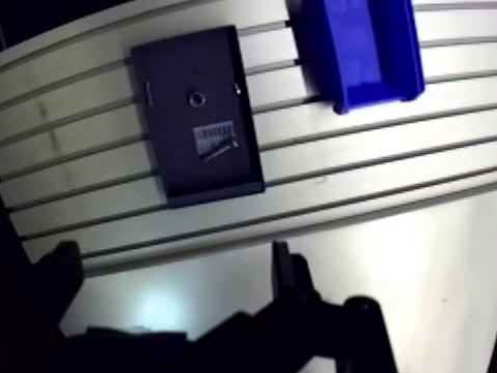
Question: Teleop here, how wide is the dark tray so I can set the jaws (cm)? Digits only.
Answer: 12.7

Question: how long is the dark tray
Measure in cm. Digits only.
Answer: 20.8

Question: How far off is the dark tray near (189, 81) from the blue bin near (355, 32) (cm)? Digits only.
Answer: 21.7

